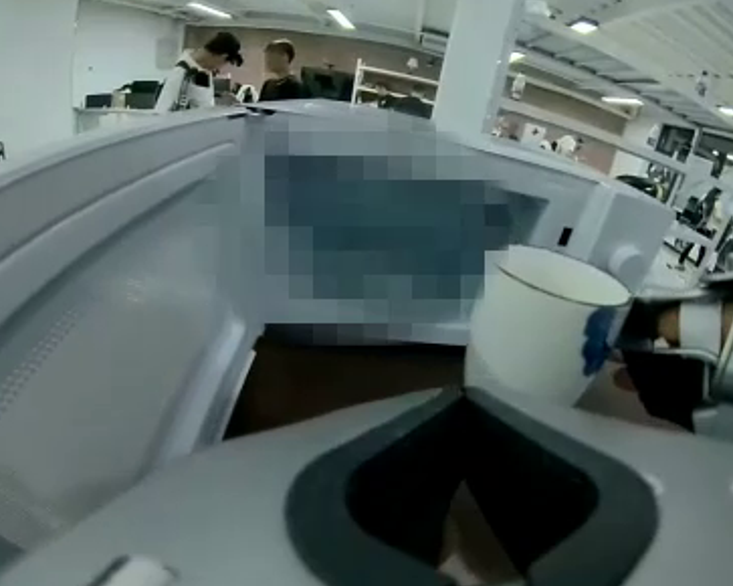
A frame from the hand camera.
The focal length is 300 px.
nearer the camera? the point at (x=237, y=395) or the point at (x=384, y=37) point at (x=237, y=395)
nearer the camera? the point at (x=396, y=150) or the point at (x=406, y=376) point at (x=396, y=150)
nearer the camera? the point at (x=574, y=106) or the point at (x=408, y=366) point at (x=408, y=366)
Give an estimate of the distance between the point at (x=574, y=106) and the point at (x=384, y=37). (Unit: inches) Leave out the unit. 131.8
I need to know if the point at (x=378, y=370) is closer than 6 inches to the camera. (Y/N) N
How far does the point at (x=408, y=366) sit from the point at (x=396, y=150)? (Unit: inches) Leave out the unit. 9.1
